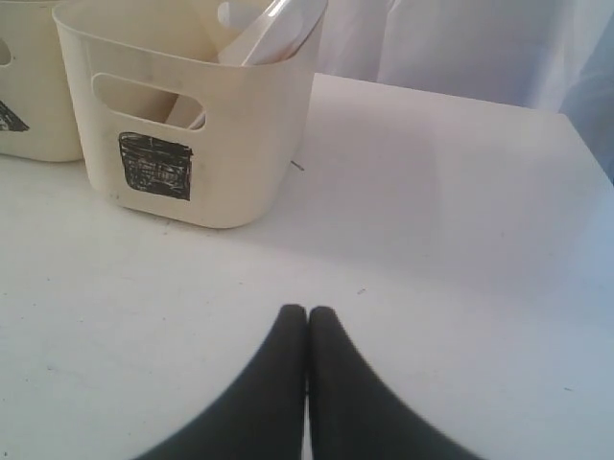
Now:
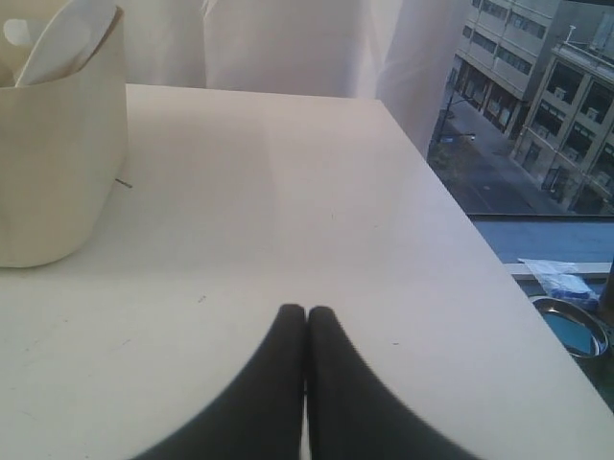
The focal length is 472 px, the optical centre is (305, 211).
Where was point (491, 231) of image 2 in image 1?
out of view
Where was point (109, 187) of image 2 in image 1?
[286, 167]
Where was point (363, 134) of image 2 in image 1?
[543, 150]
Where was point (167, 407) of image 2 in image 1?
hidden
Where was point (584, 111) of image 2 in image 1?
out of view
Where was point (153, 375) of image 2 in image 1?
hidden
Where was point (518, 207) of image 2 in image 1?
out of view
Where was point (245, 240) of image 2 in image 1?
[406, 240]
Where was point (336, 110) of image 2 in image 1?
[514, 120]
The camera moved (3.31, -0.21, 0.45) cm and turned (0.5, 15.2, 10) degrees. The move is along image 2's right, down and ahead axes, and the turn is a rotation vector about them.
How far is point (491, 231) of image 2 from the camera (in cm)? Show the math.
Same point in image 1: out of view, so can't triangulate
Depth by eye ≈ 163.2 cm
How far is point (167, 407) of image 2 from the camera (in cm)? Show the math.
Same point in image 1: hidden, so can't triangulate
Depth by eye ≈ 27.0 cm
